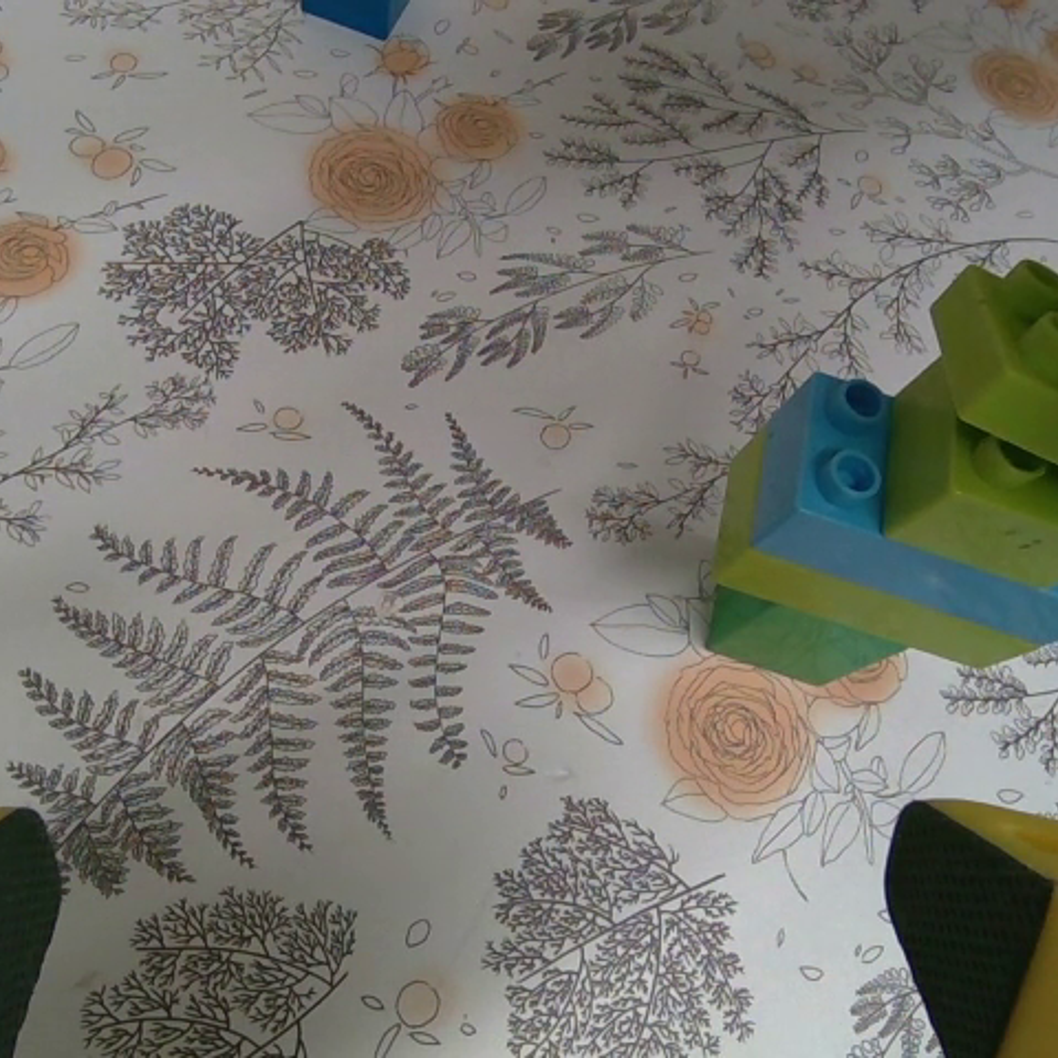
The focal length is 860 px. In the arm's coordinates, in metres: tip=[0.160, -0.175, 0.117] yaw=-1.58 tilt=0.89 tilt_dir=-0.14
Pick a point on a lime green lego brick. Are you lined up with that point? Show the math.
Lime green lego brick: at (977, 501)
Going straight down, the gripper lands at: (393, 885)
Error right in the image ≈ 0.084 m
Error up in the image ≈ 0.052 m
Image right, in the arm's axes = (cos(yaw), sin(yaw)) = (cos(-1.58), sin(-1.58)) = (-0.009, -1.000)
Image up, in the arm's axes = (-sin(yaw), cos(yaw)) = (1.000, -0.009)
Move = error right · image right + error up · image up = 0.084 · (-0.009, -1.000) + 0.052 · (1.000, -0.009) = (0.051, -0.084) m
Goal = tip + move = (0.160, -0.175) + (0.051, -0.084) = (0.211, -0.259) m
Length of the move = √(0.051² + (-0.084)²) = 0.098 m
Lined up (within 0.02 m)? 0.098 ≥ 0.02, so no
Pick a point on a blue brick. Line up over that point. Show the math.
Blue brick: at (825, 457)
Going straight down, the gripper lands at: (393, 885)
Error right in the image ≈ 0.071 m
Error up in the image ≈ 0.069 m
Image right, in the arm's axes = (cos(yaw), sin(yaw)) = (cos(-1.58), sin(-1.58)) = (-0.009, -1.000)
Image up, in the arm's axes = (-sin(yaw), cos(yaw)) = (1.000, -0.009)
Move = error right · image right + error up · image up = 0.071 · (-0.009, -1.000) + 0.069 · (1.000, -0.009) = (0.068, -0.072) m
Goal = tip + move = (0.160, -0.175) + (0.068, -0.072) = (0.228, -0.247) m
Length of the move = √(0.068² + (-0.072)²) = 0.099 m
Lined up before moving (within 0.02 m)? 0.099 ≥ 0.02, so no
